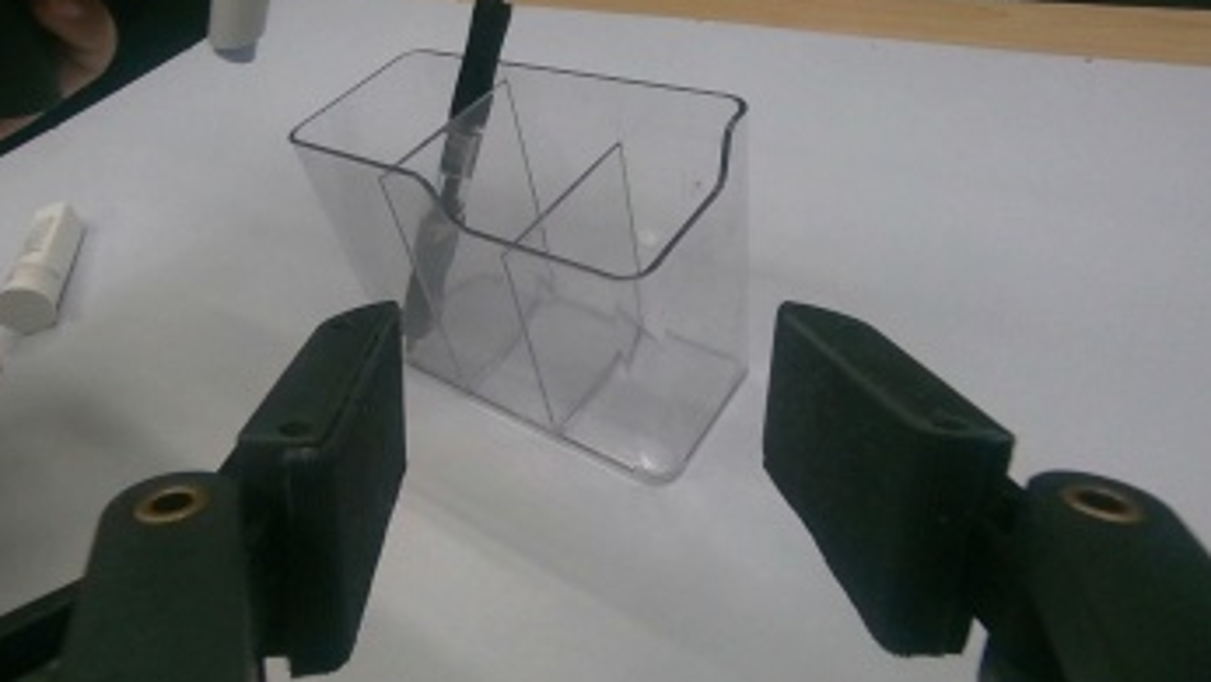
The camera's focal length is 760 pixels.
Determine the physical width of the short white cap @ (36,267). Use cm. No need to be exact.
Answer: Maybe 3cm.
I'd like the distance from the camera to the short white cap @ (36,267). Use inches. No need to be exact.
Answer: 15in or so.
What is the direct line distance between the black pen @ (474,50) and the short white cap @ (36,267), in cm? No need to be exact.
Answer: 27cm or so.
